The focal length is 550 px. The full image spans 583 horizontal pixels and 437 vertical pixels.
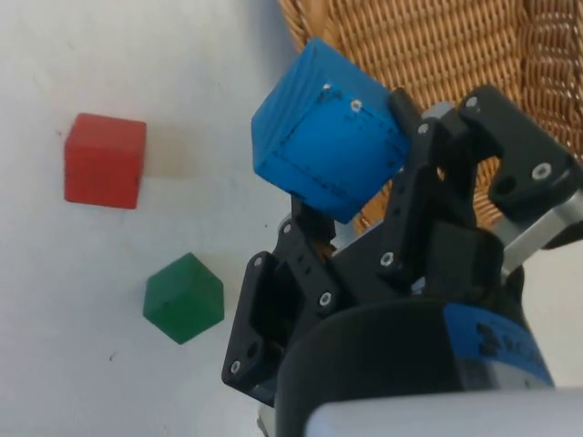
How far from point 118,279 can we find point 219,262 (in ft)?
0.303

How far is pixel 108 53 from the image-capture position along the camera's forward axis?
38.9 cm

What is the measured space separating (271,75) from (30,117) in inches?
7.04

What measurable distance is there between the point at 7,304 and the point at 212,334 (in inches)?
7.44

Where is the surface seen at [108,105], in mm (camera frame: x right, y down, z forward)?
(-136, -91, 411)

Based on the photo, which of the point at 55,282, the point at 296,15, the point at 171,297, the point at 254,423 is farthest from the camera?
the point at 254,423

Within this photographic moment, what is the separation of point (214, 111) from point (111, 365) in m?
0.298

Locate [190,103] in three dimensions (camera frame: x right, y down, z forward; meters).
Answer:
(-0.077, -0.094, 0.417)

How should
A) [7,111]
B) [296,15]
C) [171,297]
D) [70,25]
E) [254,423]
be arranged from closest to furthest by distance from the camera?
[296,15]
[70,25]
[7,111]
[171,297]
[254,423]

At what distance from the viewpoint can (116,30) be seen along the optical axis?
0.381m

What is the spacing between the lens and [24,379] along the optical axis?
56.4cm

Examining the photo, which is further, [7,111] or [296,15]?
[7,111]

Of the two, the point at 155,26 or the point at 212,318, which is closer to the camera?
the point at 155,26

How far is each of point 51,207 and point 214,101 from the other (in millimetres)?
162

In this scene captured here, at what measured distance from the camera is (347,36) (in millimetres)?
391

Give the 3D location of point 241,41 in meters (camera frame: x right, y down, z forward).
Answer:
(-0.037, -0.133, 0.395)

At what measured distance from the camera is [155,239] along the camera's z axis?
485mm

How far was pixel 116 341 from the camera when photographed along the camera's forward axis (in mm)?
550

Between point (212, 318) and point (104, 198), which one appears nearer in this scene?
point (104, 198)

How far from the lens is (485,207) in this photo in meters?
0.471

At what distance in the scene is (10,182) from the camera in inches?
17.21

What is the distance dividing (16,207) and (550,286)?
0.506m

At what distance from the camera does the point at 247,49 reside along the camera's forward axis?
1.310 ft
